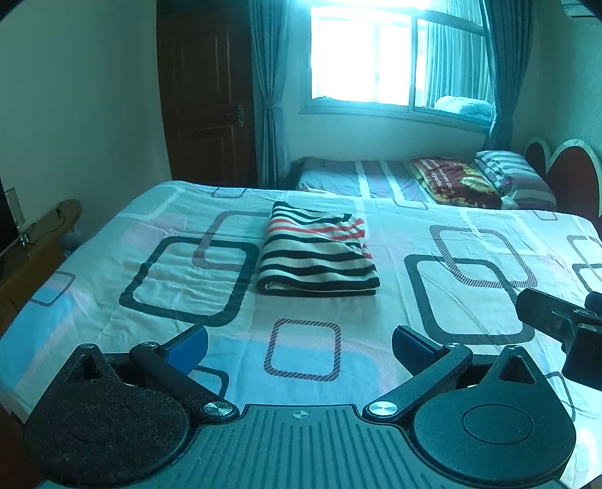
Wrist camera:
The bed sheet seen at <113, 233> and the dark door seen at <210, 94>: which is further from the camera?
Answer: The dark door.
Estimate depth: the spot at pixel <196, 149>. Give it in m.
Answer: 2.155 metres.
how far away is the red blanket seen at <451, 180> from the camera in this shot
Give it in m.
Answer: 1.526 metres.
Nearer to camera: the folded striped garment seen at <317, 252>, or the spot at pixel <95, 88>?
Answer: The folded striped garment seen at <317, 252>.
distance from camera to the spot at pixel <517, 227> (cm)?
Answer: 69.9 centimetres.
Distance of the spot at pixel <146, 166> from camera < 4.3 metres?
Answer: Yes.
